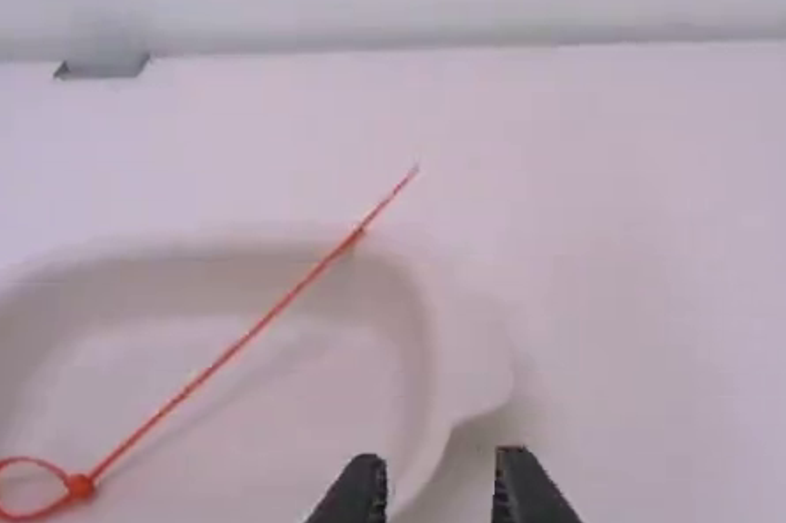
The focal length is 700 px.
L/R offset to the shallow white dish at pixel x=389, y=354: left 2.4 centimeters
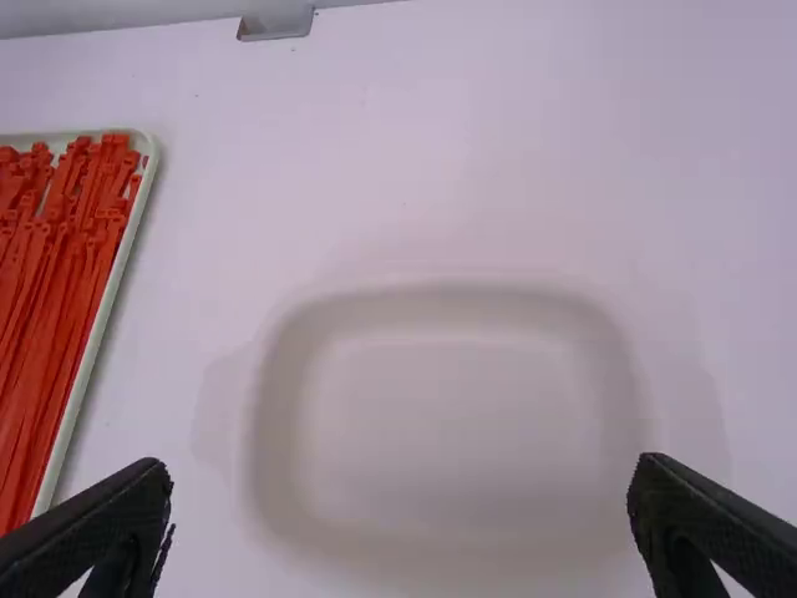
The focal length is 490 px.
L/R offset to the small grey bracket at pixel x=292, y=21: left 9.4 centimeters
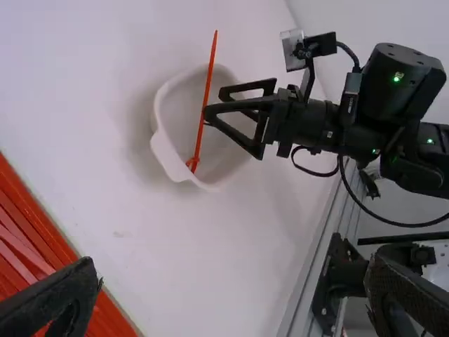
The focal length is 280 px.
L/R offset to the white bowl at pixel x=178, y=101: left 7.2 centimeters
